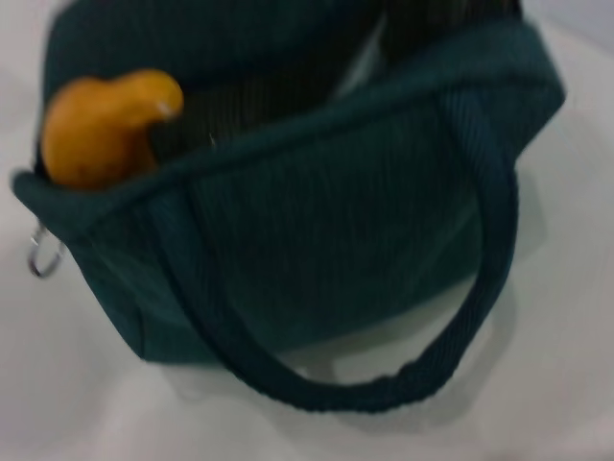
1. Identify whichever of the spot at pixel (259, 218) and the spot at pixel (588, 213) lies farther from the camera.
The spot at pixel (588, 213)
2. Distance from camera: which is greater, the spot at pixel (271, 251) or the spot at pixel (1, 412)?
The spot at pixel (1, 412)
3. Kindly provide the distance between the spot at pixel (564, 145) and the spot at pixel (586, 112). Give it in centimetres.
3.2 centimeters
